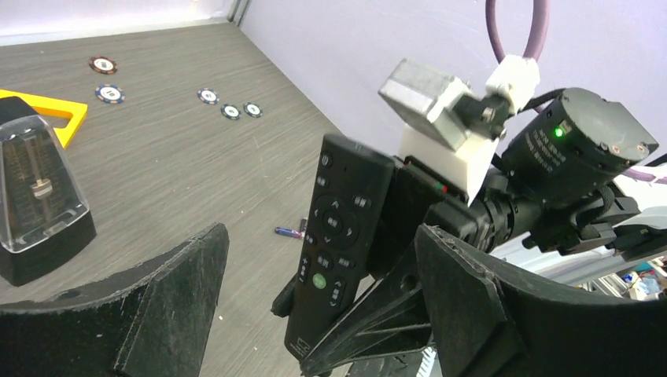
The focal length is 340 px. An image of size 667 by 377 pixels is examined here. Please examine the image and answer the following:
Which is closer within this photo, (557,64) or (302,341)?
(302,341)

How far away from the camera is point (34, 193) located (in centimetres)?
30.4

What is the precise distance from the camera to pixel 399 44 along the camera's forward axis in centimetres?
71.9

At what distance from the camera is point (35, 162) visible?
28.8 centimetres

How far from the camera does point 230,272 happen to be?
492mm

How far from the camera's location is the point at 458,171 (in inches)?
6.97

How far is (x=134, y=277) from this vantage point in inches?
3.38

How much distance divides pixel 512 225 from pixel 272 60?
0.79m

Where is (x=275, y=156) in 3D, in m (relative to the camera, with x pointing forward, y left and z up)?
(0.672, 0.114, 0.065)

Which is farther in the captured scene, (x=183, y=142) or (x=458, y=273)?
(x=183, y=142)

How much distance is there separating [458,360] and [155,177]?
51.6 cm

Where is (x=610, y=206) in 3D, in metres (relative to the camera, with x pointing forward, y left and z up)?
(0.251, -0.207, -0.013)

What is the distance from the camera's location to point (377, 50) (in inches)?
29.50

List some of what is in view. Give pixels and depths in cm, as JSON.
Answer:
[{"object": "remote control", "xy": [338, 212], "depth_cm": 17.2}, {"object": "purple battery", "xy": [289, 232], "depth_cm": 58.3}]

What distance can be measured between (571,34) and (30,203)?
786 millimetres

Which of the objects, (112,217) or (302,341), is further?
(112,217)

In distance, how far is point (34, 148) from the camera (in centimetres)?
27.9

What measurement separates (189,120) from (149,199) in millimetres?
182
